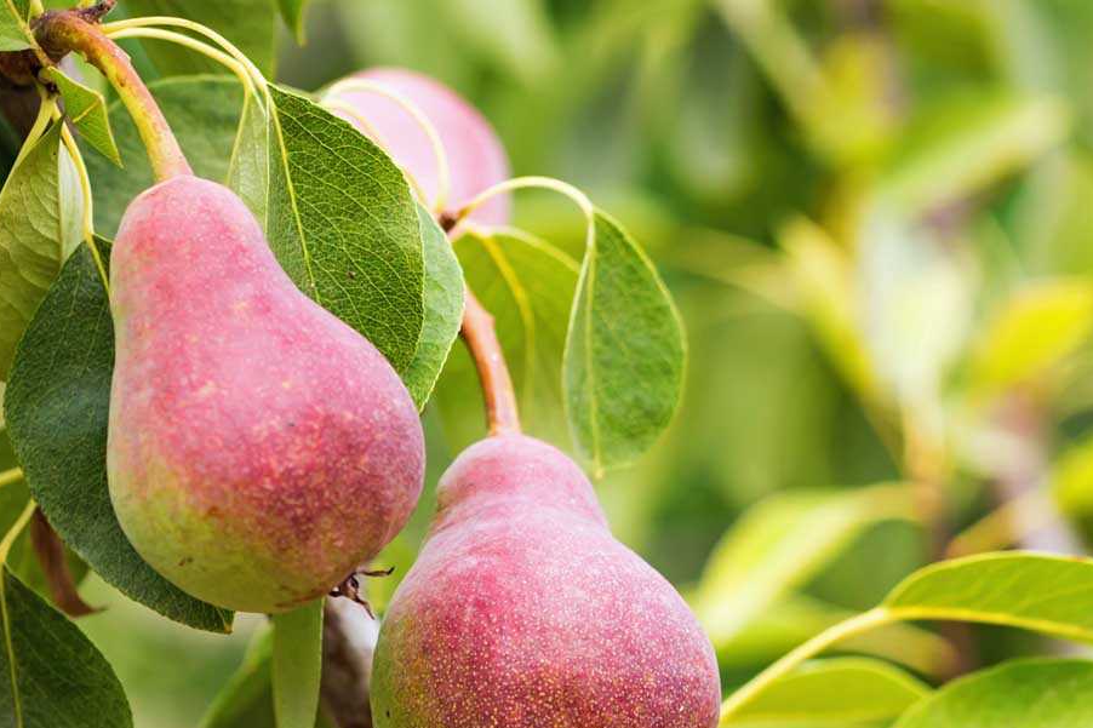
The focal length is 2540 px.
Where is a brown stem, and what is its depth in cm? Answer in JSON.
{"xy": [490, 366], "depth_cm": 54.8}
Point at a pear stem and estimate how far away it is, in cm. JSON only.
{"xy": [120, 79], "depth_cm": 48.0}
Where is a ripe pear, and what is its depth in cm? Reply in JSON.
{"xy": [538, 672], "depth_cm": 45.6}
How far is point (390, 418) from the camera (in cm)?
44.7
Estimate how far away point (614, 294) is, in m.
0.576
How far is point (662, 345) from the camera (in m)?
0.577
